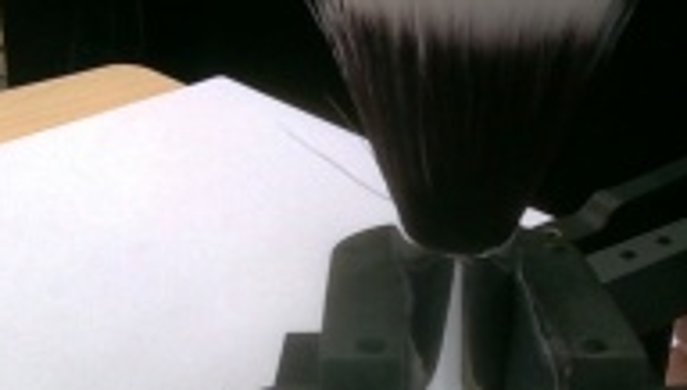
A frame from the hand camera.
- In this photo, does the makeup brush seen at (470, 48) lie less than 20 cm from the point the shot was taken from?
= Yes.
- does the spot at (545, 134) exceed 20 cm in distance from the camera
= No.
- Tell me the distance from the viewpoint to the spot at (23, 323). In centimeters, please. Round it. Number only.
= 34
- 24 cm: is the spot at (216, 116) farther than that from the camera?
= Yes.
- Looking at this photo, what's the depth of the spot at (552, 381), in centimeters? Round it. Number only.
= 7
